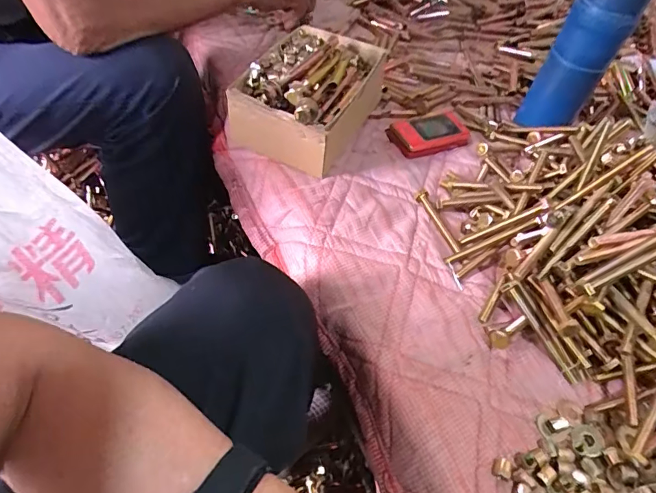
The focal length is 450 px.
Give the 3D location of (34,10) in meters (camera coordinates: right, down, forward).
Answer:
(-0.308, -0.247, 0.475)

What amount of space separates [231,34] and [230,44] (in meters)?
0.014

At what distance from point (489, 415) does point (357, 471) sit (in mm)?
419

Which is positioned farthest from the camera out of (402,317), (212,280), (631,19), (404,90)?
(404,90)

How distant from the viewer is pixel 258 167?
547 mm

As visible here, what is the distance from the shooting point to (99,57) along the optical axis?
0.531m

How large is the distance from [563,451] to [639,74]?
0.700 m

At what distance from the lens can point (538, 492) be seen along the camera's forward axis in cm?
34.0

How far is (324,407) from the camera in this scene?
0.778 metres

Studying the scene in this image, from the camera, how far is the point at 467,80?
724 millimetres

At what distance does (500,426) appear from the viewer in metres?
0.377

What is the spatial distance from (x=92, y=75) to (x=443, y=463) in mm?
554

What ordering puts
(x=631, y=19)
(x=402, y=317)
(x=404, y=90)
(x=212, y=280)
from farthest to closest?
(x=404, y=90) → (x=631, y=19) → (x=402, y=317) → (x=212, y=280)

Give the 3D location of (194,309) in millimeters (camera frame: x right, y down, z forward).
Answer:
(-100, 47, 341)

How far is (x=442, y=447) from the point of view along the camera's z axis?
0.356m

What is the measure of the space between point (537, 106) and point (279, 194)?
39.9 centimetres

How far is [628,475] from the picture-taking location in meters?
0.352

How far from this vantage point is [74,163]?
0.880 m

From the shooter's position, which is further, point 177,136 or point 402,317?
point 177,136

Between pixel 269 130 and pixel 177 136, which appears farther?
pixel 177 136

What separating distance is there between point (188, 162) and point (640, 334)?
1.853 feet

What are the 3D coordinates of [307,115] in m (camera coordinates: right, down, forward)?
(-0.022, -0.139, 0.481)

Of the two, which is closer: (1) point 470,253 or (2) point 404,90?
(1) point 470,253
